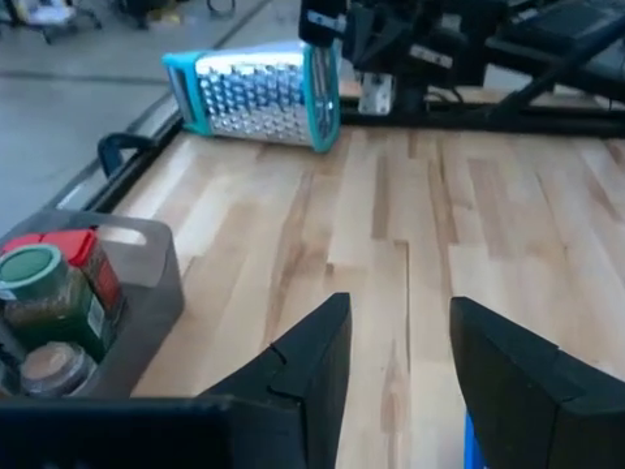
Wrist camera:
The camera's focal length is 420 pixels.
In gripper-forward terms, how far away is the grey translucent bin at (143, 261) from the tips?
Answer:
266mm
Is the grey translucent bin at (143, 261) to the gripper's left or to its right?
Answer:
left
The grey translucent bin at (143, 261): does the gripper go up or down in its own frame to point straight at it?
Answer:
down
